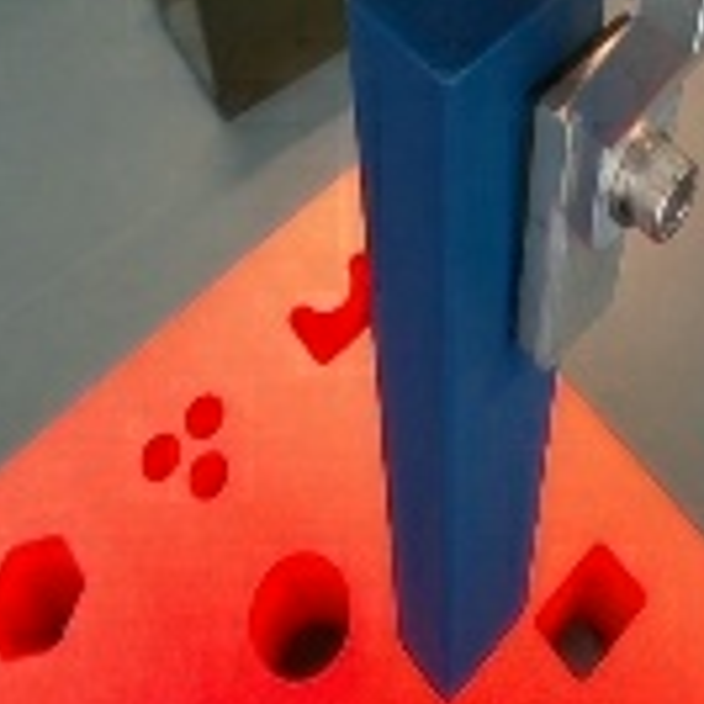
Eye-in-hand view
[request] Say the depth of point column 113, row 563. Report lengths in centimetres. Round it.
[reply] Approximately 30 cm.
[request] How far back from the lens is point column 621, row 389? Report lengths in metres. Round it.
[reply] Approximately 0.37 m.
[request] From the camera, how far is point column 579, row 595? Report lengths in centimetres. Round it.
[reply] Approximately 30 cm.
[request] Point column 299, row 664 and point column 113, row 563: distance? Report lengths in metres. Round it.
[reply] Approximately 0.07 m.
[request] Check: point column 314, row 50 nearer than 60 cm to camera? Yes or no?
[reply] Yes.
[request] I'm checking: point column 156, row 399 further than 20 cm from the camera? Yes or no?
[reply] Yes.
